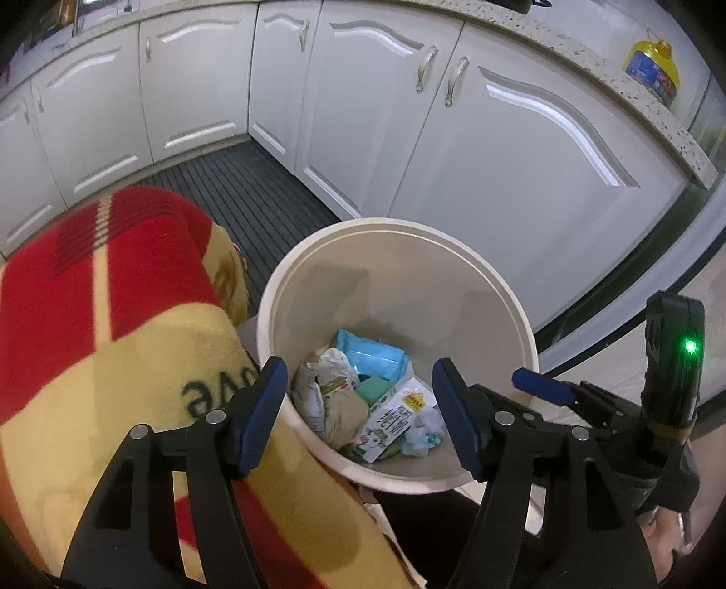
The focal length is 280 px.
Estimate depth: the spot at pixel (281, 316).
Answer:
Approx. 235mm
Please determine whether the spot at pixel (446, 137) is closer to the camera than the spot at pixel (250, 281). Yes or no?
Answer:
Yes
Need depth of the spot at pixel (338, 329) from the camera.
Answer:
Approx. 436mm
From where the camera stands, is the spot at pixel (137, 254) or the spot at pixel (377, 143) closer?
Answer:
The spot at pixel (137, 254)
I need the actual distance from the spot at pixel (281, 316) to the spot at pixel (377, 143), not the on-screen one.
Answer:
Approx. 531mm
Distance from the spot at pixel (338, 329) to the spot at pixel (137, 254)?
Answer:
Approx. 332mm
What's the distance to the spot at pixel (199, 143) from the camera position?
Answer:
Approx. 950mm
